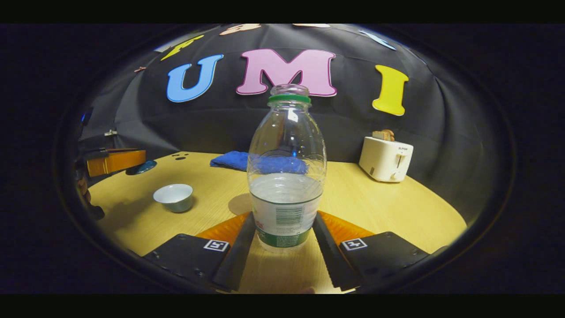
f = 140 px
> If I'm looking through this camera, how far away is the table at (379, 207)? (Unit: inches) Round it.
10
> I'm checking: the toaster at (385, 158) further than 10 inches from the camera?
Yep.
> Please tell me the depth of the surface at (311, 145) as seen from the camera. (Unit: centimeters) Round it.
9
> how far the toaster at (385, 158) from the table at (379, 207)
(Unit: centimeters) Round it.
22
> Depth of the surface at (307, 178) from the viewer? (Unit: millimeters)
96
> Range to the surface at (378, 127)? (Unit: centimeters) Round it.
45
